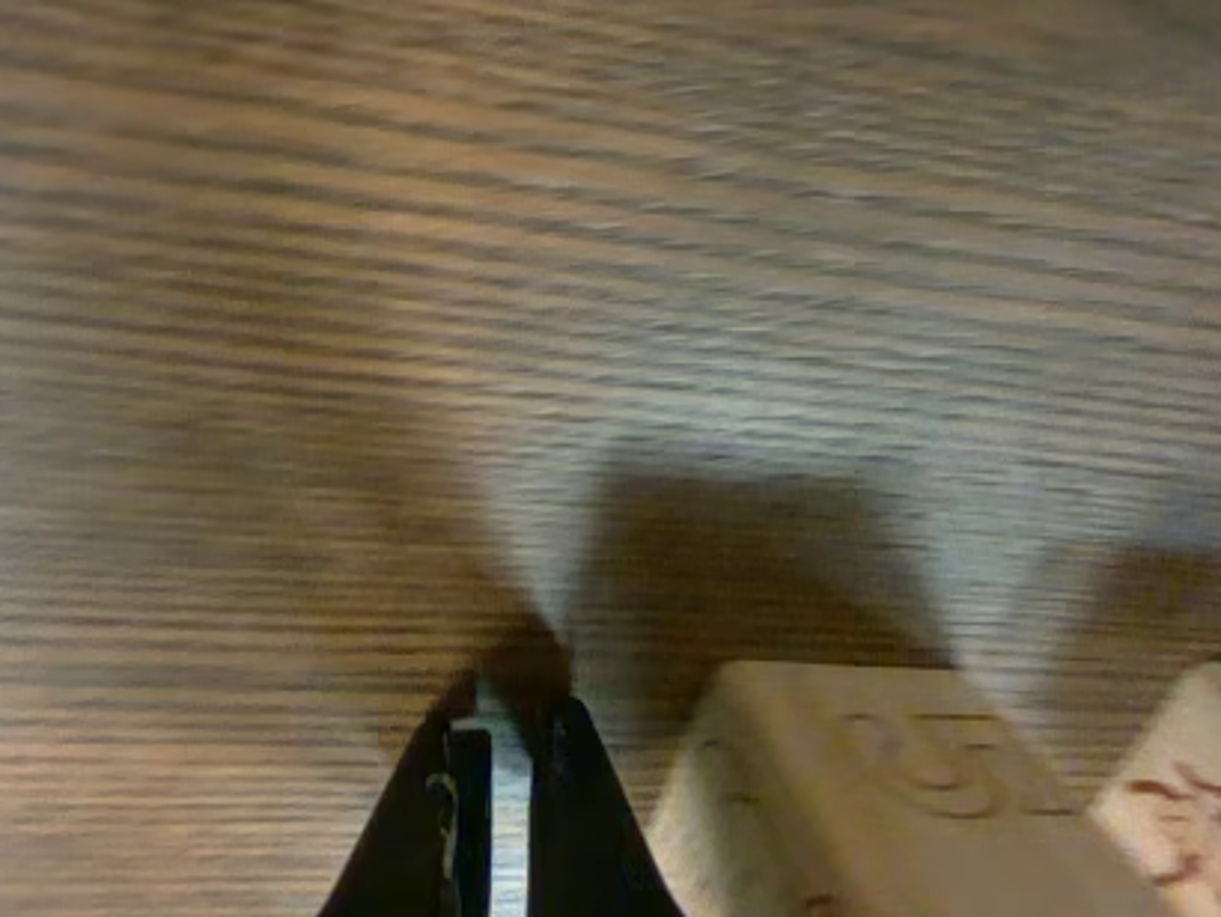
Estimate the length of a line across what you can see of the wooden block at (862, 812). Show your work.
Real size ≈ 3.9 cm
Edges: (656, 812), (1079, 812)
Size in pixels = 1079 - 656 = 423 px
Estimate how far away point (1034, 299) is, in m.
0.084
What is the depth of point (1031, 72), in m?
0.074
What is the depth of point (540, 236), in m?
0.074
